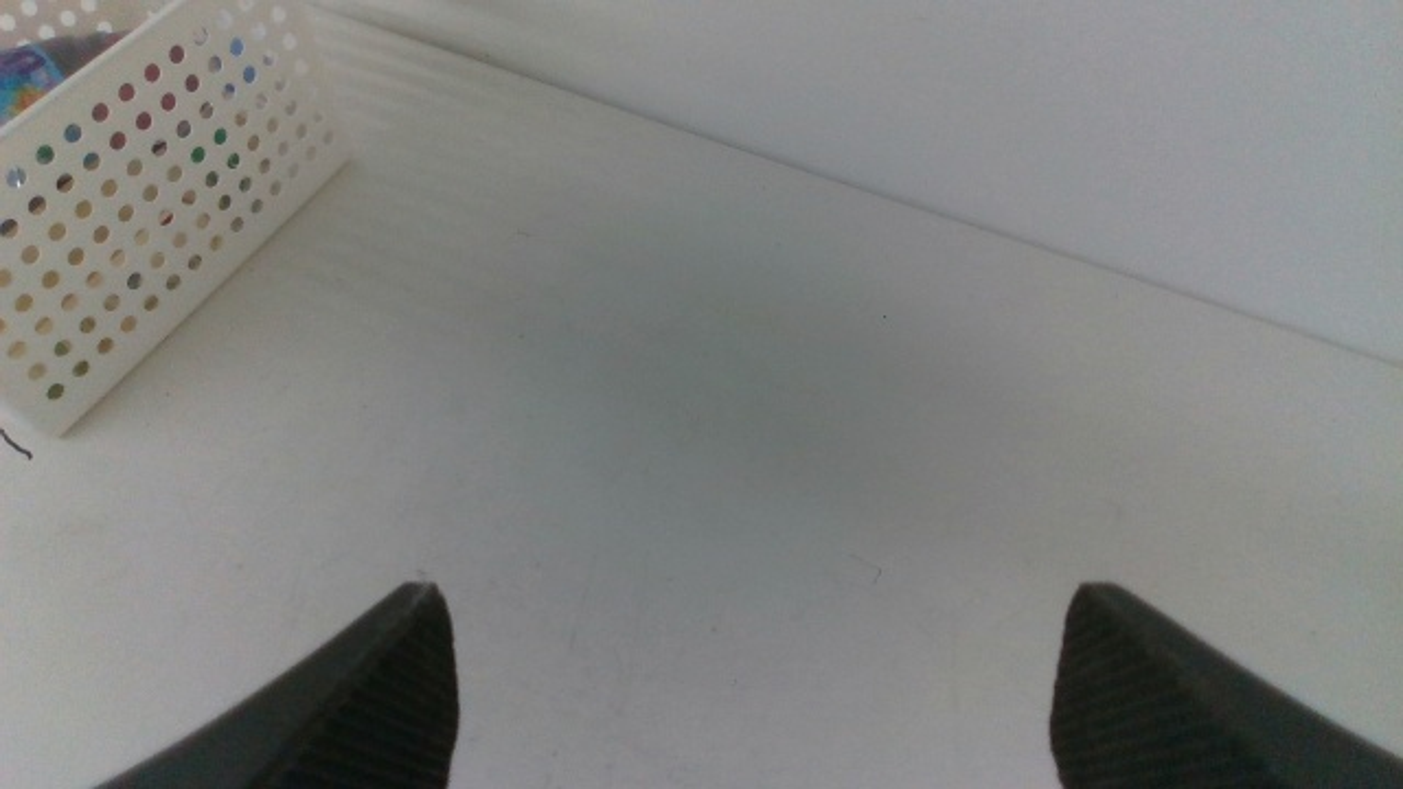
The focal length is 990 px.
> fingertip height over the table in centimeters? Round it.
I'd estimate 29cm.
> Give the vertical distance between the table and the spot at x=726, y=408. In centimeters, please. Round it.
It's 0cm up.
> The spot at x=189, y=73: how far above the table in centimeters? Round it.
It's 12cm up.
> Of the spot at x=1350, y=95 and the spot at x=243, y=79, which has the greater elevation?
It's the spot at x=1350, y=95.
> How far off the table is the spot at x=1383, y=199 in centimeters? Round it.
Its height is 10cm.
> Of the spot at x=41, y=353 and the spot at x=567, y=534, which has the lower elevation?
It's the spot at x=567, y=534.
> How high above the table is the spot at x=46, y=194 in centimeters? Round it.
It's 12cm up.
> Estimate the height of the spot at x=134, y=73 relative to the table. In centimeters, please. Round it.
Its height is 13cm.
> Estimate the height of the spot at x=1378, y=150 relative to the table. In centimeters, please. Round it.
It's 12cm up.
